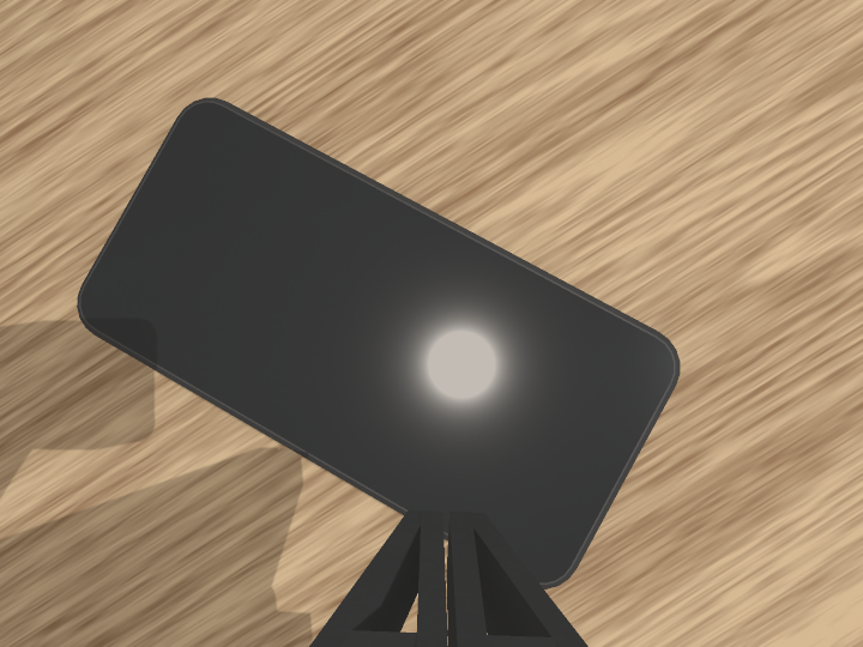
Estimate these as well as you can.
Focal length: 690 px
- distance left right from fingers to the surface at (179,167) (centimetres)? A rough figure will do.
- Left by 7 centimetres
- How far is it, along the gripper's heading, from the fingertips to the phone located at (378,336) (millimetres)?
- ~90 millimetres
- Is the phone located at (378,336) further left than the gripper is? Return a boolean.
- True
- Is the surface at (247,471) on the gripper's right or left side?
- Left
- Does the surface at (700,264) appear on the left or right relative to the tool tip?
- Right
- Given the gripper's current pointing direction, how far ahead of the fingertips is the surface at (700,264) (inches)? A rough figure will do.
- ~4 inches
